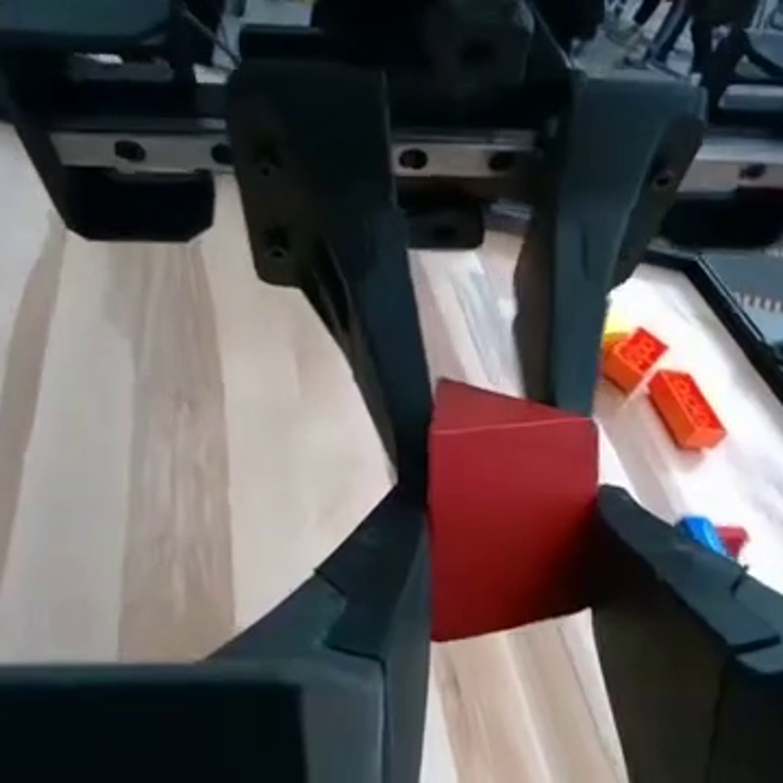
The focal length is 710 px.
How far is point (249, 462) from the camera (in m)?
0.365
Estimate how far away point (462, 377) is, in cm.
48.7
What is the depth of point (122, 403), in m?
0.360
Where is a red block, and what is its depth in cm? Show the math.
Position in the image: (514, 449)
Endpoints: (429, 511), (590, 511)
Apparent size = 590 - 429 = 161 px
Physical size ≈ 2.3 cm
Depth = focal length * physical size / apparent size = 710 * 2.3 / 161 = 10.1 cm
